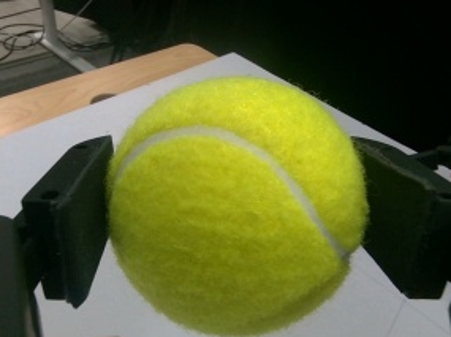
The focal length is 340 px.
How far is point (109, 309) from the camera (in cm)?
25.0
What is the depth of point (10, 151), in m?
0.346
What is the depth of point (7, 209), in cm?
29.5
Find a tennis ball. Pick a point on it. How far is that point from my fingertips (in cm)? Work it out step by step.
Where the fingertips would meet: pixel (222, 175), depth ≈ 10.8 cm
Tennis ball: pixel (238, 206), depth ≈ 7.5 cm
Forward = object depth − fingertip depth = 7.5 − 10.8 = -3.3 cm
Right of the fingertips ≈ 0.2 cm
Down from the fingertips ≈ 0.8 cm
Distance = √(forward² + right² + down²) = √((-3.3)² + 0.2² + 0.8²) = 3.4 cm
